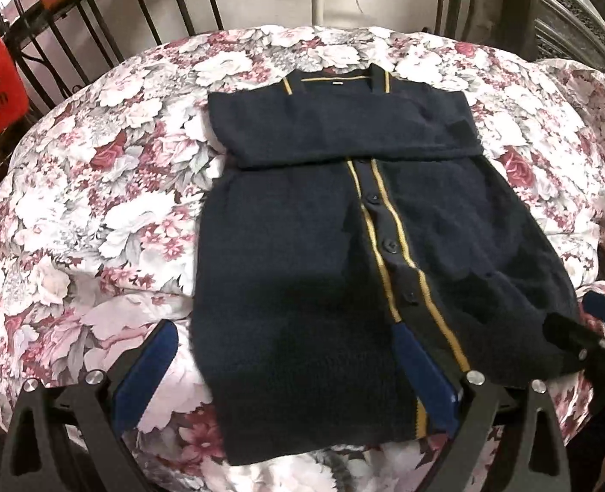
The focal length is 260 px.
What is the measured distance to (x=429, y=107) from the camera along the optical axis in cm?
29.7

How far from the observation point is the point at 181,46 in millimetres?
371

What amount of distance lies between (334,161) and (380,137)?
64 mm

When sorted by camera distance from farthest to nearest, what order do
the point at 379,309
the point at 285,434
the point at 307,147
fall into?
1. the point at 307,147
2. the point at 379,309
3. the point at 285,434

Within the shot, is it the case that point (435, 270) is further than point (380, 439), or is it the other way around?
point (435, 270)

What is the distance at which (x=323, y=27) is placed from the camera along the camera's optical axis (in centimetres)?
41.1

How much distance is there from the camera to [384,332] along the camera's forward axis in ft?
0.507

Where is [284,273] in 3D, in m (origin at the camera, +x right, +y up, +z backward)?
(-0.015, -0.022, -0.211)

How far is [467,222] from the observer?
0.728 ft

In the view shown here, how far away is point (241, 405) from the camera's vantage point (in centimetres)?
11.7

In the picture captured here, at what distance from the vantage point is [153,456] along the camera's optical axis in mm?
91

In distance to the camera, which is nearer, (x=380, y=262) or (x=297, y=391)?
(x=297, y=391)

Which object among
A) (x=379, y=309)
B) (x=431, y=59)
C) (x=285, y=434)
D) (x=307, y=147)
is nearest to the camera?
(x=285, y=434)

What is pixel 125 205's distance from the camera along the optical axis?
262 millimetres

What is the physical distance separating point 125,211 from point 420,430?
343mm

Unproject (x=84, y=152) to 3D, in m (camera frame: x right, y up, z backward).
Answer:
(-0.340, 0.150, -0.288)

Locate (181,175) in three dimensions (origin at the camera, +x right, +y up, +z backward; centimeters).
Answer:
(-14.1, 8.5, -28.0)

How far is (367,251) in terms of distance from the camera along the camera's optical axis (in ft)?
0.690

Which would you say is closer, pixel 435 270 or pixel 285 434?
pixel 285 434

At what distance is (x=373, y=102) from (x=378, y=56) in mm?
140

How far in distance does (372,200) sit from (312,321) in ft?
0.435

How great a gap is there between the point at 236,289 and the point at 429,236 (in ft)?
0.567

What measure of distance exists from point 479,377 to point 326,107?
329 mm
